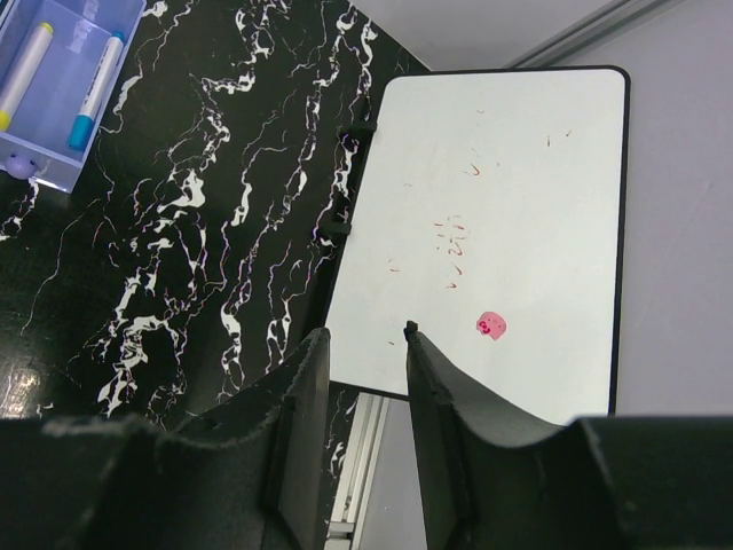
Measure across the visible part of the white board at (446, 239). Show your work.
Physical size ≈ 29.2 cm
Edge pixels: (348, 234), (621, 248)
Size in the image = √((621 − 348)² + (248 − 234)²) = 273 px
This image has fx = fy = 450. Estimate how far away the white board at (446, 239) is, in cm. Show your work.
Depth = focal length × physical size ÷ size in the image = 450 × 29.2 ÷ 273 = 48.1 cm
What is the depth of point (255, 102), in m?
0.514
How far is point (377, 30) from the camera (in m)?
0.643
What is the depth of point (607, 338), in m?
0.415
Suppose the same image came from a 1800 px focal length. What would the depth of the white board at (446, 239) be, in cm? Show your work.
Depth = focal length × physical size ÷ size in the image = 1800 × 29.2 ÷ 273 = 192.5 cm
